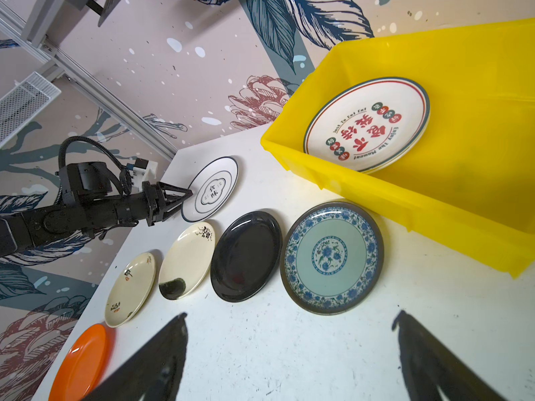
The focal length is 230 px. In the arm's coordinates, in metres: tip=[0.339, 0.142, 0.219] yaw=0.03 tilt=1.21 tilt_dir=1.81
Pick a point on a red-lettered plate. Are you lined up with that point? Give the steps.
Red-lettered plate: at (368, 126)
Going straight down, the gripper lands at: (387, 366)
Offset right in the picture ≈ 0.059 m (measured in the arm's xy plane; from this camera angle, the point appears left of the landing spot)
Offset up in the picture ≈ 0.301 m
Picture right, in the arm's axes = (cos(yaw), sin(yaw)) = (cos(0.03), sin(0.03)) = (1.000, 0.030)
Picture up, in the arm's axes = (-sin(yaw), cos(yaw)) = (-0.030, 1.000)
Move = offset right × picture right + offset up × picture up = 0.059 × (1.000, 0.030) + 0.301 × (-0.030, 1.000) = (0.050, 0.303) m
Target = tip + move = (0.339, 0.142) + (0.050, 0.303) = (0.389, 0.445) m
Distance to move = √(0.050² + 0.303²) = 0.307 m
Lined up (within 0.02 m)? 0.307 ≥ 0.02, so no
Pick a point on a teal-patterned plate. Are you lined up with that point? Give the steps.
Teal-patterned plate: at (333, 251)
Going straight down, the gripper lands at: (387, 366)
Offset right in the picture ≈ -0.039 m
Offset up in the picture ≈ 0.128 m
Picture right, in the arm's axes = (cos(yaw), sin(yaw)) = (cos(0.03), sin(0.03)) = (1.000, 0.030)
Picture up, in the arm's axes = (-sin(yaw), cos(yaw)) = (-0.030, 1.000)
Move = offset right × picture right + offset up × picture up = -0.039 × (1.000, 0.030) + 0.128 × (-0.030, 1.000) = (-0.043, 0.127) m
Target = tip + move = (0.339, 0.142) + (-0.043, 0.127) = (0.296, 0.269) m
Distance to move = √((-0.043)² + 0.127²) = 0.134 m
Lined up (within 0.02 m)? 0.134 ≥ 0.02, so no
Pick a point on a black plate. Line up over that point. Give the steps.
Black plate: at (248, 247)
Going straight down, the gripper lands at: (387, 366)
Offset right in the picture ≈ -0.194 m
Offset up in the picture ≈ 0.174 m
Picture right, in the arm's axes = (cos(yaw), sin(yaw)) = (cos(0.03), sin(0.03)) = (1.000, 0.030)
Picture up, in the arm's axes = (-sin(yaw), cos(yaw)) = (-0.030, 1.000)
Move = offset right × picture right + offset up × picture up = -0.194 × (1.000, 0.030) + 0.174 × (-0.030, 1.000) = (-0.199, 0.168) m
Target = tip + move = (0.339, 0.142) + (-0.199, 0.168) = (0.140, 0.310) m
Distance to move = √((-0.199)² + 0.168²) = 0.260 m
Lined up to begin with (within 0.02 m)? 0.260 ≥ 0.02, so no
